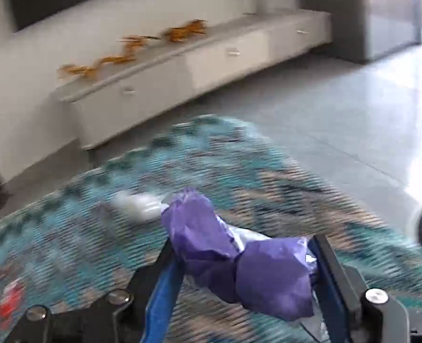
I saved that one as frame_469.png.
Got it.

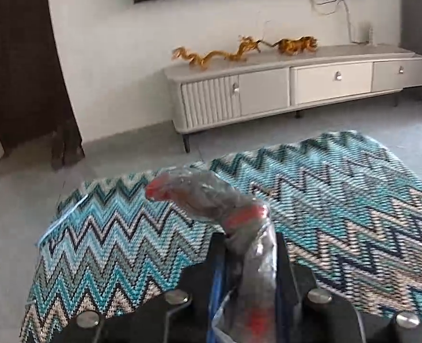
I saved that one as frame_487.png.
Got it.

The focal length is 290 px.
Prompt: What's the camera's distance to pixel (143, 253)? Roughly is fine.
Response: 14 inches.

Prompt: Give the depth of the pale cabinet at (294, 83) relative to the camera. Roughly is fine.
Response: 60 inches.

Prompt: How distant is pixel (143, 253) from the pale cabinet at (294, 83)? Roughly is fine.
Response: 55 inches.

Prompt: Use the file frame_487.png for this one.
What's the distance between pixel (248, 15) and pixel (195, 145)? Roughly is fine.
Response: 32 inches.

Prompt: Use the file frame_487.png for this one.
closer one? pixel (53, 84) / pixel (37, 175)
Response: Pixel (37, 175).

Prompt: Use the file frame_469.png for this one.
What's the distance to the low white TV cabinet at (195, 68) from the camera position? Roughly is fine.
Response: 59 inches.

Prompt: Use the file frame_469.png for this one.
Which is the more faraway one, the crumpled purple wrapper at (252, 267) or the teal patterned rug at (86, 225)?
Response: The teal patterned rug.

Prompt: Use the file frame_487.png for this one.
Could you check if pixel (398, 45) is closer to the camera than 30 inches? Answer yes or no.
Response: No.

